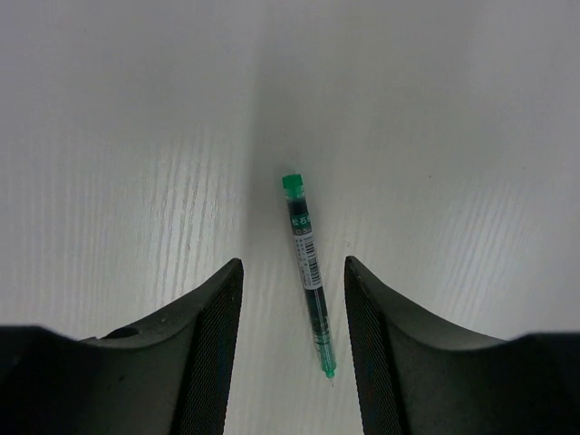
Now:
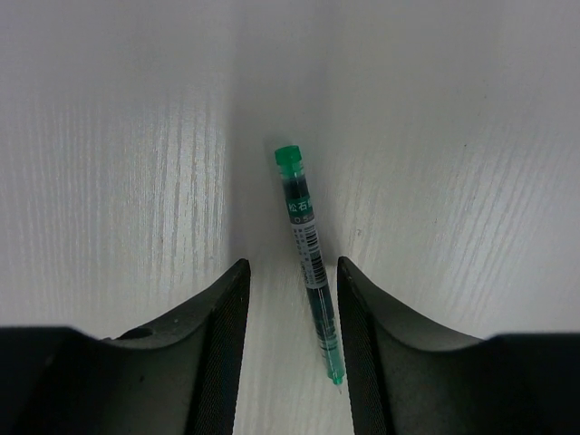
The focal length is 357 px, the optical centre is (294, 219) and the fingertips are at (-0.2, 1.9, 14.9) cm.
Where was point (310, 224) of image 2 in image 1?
[308, 235]
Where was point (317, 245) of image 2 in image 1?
[314, 252]
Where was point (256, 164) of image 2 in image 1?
[267, 187]
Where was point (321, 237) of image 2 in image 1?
[317, 247]
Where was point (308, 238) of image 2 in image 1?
[307, 247]
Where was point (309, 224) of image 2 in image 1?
[308, 235]
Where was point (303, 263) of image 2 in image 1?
[302, 267]
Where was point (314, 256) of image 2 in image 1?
[311, 262]
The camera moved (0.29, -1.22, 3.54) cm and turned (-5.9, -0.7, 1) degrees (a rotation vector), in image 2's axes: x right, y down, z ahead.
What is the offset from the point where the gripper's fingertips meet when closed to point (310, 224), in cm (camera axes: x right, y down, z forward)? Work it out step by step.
Same point in image 1: (308, 235)
Lens distortion: small
Without the rotation = (308, 235) rotated by (5.9, 0.7, -1) degrees = (312, 198)
Disparity in y = 198 - 224 = -26 px
Pixels from centre = 198 - 219 = -21 px
Depth = (focal length · move down - pixels from centre · move ahead) / disparity = (357 · (-1.22) - (-21) · 3.54) / (-26) = (-435.54 - (-74.34)) / (-26) = -361.2 / (-26) = 13.9 cm
Right of the camera = (x - centre x) · depth / focal length = (310 - 294) · 13.9 / 357 = 0.6 cm
Down from the camera = (y - centre y) · depth / focal length = (224 - 219) · 13.9 / 357 = 0.2 cm
From the fingertips = (right, down, depth) - fingertips = (0.6, 0.2, 13.9) - (-0.2, 1.9, 14.9) = (0.8, -1.7, -1.0) cm
Between the fingers? no
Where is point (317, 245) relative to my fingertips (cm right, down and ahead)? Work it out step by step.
Same point in image 1: (314, 252)
Lens distortion: small
Without the rotation = (314, 252) rotated by (5.9, 0.7, -1) degrees = (319, 215)
Disparity in y = 215 - 245 = -30 px
Pixels from centre = 215 - 219 = -4 px
Depth = (focal length · move down - pixels from centre · move ahead) / disparity = (357 · (-1.22) - (-4) · 3.54) / (-30) = (-435.54 - (-14.16)) / (-30) = -421.38 / (-30) = 14.0 cm
Right of the camera = (x - centre x) · depth / focal length = (317 - 294) · 14.0 / 357 = 0.9 cm
Down from the camera = (y - centre y) · depth / focal length = (245 - 219) · 14.0 / 357 = 1.0 cm
From the fingertips = (right, down, depth) - fingertips = (0.9, 1.0, 14.0) - (-0.2, 1.9, 14.9) = (1.1, -0.9, -0.9) cm
Between the fingers? maybe
